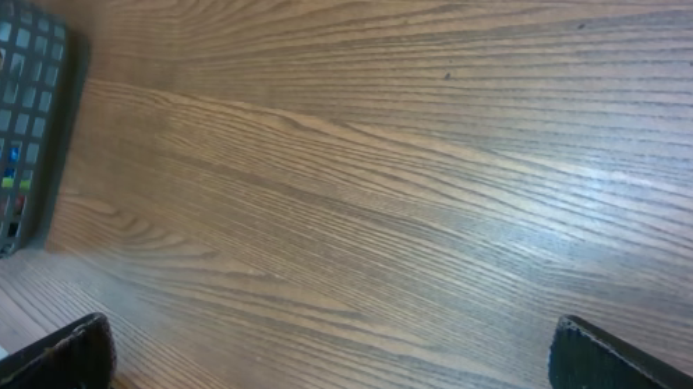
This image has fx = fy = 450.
Input: The spot at (173,384) — depth in inches? Digits only.
Output: 19.9
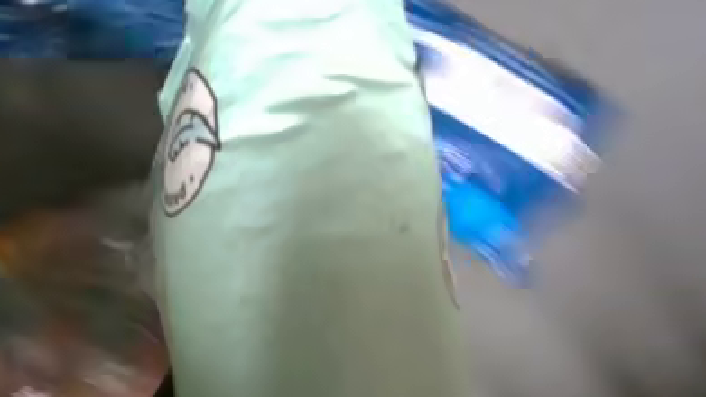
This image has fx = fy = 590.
Input: The spot at (658,338) — depth in inches? Digits only.
Output: 8.8
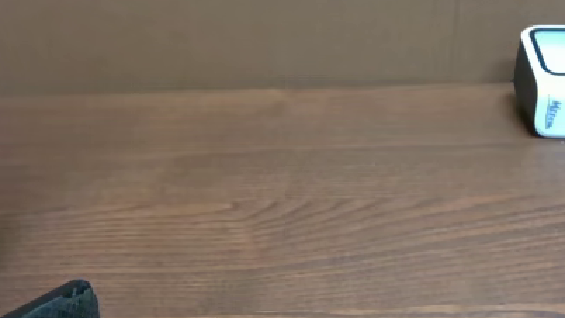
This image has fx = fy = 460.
Input: The spot at (255,245) — depth in inches? Digits only.
Output: 14.4
